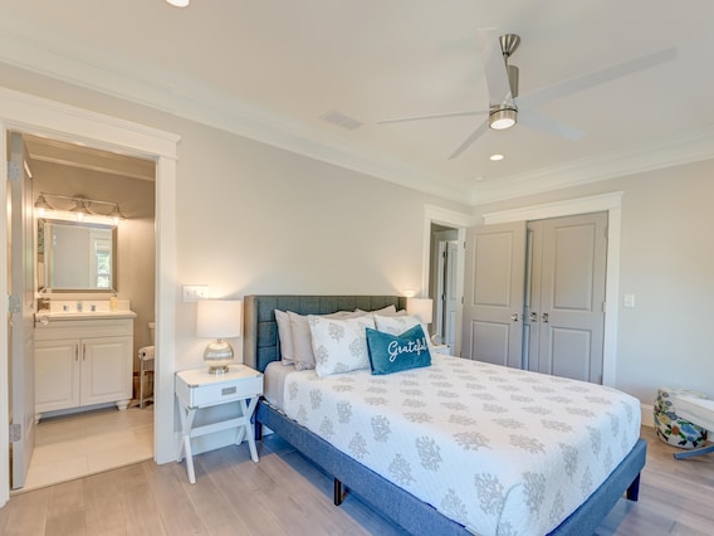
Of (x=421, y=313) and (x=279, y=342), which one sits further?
(x=421, y=313)

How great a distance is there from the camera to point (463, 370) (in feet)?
9.06

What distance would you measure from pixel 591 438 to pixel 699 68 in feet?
7.53

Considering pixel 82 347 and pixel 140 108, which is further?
pixel 82 347

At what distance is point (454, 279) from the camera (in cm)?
625

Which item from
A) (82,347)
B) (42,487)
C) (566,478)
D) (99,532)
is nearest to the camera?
(566,478)

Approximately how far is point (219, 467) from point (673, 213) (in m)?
4.37

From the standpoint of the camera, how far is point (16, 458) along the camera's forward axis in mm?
2162

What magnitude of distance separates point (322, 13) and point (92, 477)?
308 cm

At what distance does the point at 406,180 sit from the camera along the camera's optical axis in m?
4.20

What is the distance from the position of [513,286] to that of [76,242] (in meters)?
4.85

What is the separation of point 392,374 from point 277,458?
1.05 meters

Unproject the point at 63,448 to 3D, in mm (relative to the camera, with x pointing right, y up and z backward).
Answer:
(-2172, -1336, -2722)

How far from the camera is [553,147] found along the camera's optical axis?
11.6ft

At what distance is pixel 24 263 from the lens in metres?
2.27

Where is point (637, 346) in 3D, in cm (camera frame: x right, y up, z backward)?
(272, -76, -350)

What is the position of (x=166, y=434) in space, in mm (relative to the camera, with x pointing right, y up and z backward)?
(-1322, -1158, -2549)

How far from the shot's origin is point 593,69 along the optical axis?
2.24 m

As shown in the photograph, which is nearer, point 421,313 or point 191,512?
point 191,512

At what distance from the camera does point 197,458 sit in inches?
104

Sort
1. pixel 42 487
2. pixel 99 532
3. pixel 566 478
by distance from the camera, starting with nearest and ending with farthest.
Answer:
pixel 566 478, pixel 99 532, pixel 42 487

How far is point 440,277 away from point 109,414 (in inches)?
190

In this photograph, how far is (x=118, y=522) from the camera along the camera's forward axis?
192 cm
